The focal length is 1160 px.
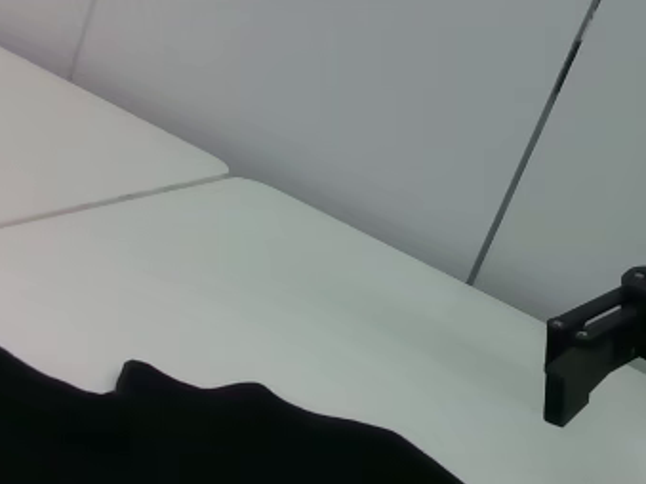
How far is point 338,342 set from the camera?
0.669 metres

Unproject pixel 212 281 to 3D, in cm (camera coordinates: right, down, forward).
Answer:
(-6.4, 2.3, 68.3)

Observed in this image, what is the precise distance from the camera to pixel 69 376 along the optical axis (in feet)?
1.718

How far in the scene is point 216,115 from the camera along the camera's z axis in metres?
0.925

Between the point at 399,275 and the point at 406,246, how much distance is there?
72mm

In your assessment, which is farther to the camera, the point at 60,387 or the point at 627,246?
the point at 627,246

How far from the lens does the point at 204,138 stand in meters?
0.931

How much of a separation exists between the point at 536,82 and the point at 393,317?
217mm

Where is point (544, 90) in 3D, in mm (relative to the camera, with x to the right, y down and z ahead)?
(160, -110, 832)

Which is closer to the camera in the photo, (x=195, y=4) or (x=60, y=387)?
(x=60, y=387)

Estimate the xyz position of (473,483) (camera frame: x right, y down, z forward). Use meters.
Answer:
(0.074, 0.119, 0.568)

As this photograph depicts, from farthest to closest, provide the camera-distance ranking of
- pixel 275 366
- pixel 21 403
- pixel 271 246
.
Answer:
pixel 271 246 > pixel 275 366 > pixel 21 403

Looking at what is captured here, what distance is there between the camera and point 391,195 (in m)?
0.889

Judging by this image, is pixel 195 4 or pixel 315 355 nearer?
pixel 315 355

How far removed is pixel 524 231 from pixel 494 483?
317 millimetres

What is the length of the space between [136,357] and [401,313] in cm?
23.5

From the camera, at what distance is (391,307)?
2.476ft

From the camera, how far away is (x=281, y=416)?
0.553m

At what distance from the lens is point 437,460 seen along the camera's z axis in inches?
22.75

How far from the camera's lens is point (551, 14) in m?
0.818

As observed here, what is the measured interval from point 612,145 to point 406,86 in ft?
0.521

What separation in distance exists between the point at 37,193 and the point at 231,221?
138 millimetres

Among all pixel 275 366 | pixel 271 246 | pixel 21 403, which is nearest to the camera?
pixel 21 403
